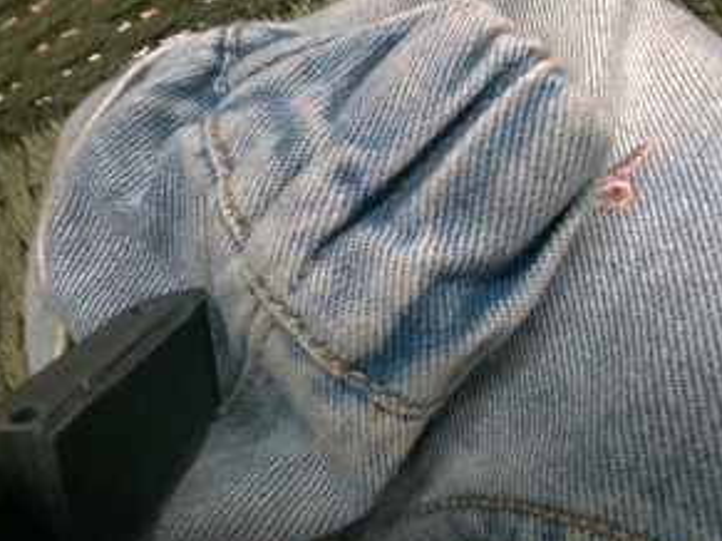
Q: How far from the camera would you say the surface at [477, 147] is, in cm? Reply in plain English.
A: The surface at [477, 147] lies at roughly 6.7 cm from the camera.
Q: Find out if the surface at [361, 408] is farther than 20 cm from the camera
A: nope
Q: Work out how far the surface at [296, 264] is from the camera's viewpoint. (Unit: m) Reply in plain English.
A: From the lens, the surface at [296, 264] is about 0.078 m away.
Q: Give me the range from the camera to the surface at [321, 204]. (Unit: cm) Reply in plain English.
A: Seen from the camera, the surface at [321, 204] lies at a depth of 7.6 cm.
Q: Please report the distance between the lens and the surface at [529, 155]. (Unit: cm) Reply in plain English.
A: Seen from the camera, the surface at [529, 155] lies at a depth of 6.5 cm.
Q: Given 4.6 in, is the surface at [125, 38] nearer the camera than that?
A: nope
